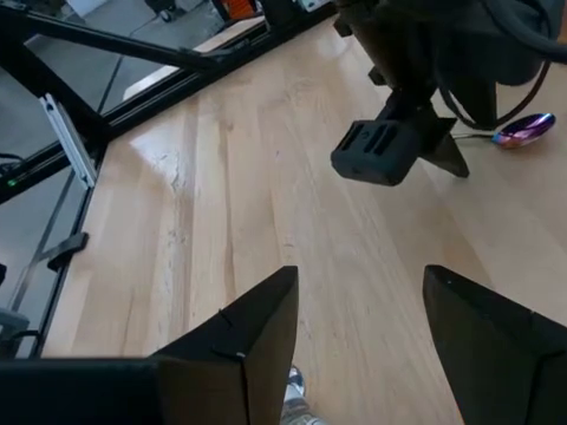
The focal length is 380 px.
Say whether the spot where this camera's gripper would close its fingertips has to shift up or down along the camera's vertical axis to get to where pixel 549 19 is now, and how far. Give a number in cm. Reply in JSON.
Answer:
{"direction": "up", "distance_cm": 11.0}

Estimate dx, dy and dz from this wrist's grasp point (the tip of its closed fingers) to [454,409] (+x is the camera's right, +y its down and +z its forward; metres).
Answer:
(0.071, 0.088, 0.090)

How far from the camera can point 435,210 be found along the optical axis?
0.28 meters

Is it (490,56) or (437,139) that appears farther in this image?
(437,139)

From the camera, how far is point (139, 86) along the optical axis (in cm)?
74.9

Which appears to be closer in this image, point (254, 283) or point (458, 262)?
point (458, 262)

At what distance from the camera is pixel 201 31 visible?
3.02m

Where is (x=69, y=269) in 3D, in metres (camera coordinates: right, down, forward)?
(-0.258, 0.070, 0.487)

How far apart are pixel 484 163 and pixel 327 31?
14.14 inches

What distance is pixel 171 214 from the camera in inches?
17.78

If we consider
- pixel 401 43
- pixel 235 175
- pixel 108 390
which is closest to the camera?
pixel 108 390

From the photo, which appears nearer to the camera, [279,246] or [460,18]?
[460,18]

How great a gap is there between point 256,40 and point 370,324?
49.2cm

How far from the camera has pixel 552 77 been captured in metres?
0.30

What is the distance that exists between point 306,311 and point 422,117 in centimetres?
15.9

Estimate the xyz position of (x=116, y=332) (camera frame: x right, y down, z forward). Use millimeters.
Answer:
(-157, 113, 375)

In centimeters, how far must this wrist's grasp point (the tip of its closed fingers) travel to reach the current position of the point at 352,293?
17.2

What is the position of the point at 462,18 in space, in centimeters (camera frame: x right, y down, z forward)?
(9.1, -9.9, 18.5)

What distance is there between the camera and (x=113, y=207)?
528 millimetres

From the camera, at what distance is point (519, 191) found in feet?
0.83

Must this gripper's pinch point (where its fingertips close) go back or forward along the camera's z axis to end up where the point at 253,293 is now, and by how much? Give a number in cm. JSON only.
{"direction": "back", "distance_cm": 2.2}

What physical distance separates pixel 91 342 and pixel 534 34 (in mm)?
423

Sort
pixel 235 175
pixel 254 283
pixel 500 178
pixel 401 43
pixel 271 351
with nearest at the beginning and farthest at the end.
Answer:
pixel 271 351 → pixel 401 43 → pixel 500 178 → pixel 254 283 → pixel 235 175

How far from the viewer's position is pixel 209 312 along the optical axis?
33.2cm

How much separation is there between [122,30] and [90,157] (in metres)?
4.29

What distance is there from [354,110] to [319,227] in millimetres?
150

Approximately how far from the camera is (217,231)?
0.39 m
